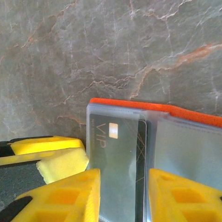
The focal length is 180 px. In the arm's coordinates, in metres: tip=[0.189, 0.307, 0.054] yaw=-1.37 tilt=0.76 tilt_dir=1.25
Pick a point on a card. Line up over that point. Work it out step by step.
Card: at (116, 157)
Where the gripper would land: (154, 160)
Gap right in the picture ~ -0.031 m
Gap up in the picture ~ -0.005 m
Picture right, in the arm's axes = (cos(yaw), sin(yaw)) = (cos(-1.37), sin(-1.37)) = (0.199, -0.980)
Picture up, in the arm's axes = (-sin(yaw), cos(yaw)) = (0.980, 0.199)
Move = gap right * picture right + gap up * picture up = -0.031 * (0.199, -0.980) + (-0.005) * (0.980, 0.199) = (-0.011, 0.029) m
Goal = tip + move = (0.189, 0.307) + (-0.011, 0.029) = (0.178, 0.336) m
Distance to move = sqrt((-0.011)**2 + 0.029**2) = 0.031 m
Lined up already (within 0.02 m)? 0.031 >= 0.02, so no
